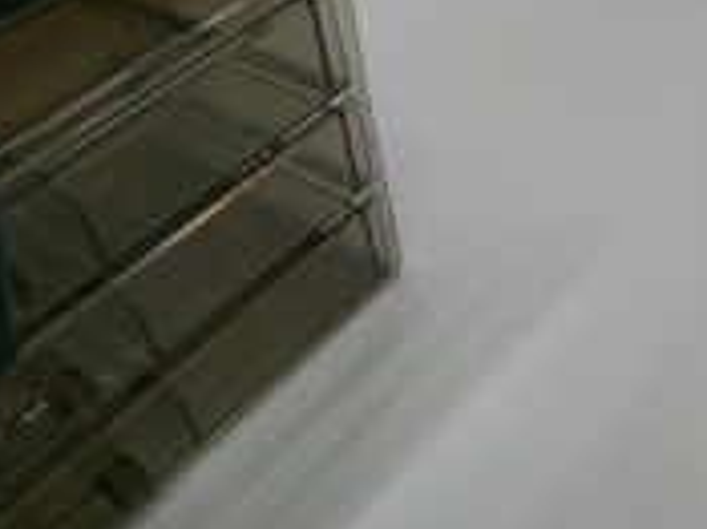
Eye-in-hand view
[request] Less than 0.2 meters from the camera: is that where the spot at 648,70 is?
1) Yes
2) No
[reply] 2
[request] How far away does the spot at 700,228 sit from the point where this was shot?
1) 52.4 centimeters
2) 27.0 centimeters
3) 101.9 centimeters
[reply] 2
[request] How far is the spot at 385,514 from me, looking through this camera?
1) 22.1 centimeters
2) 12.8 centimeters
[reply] 1
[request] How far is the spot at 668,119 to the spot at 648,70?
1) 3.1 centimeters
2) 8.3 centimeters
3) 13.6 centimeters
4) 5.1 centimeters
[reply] 1
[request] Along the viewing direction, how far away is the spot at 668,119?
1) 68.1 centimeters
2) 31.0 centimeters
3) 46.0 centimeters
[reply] 2
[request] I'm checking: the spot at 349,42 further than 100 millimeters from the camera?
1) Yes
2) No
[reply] 1
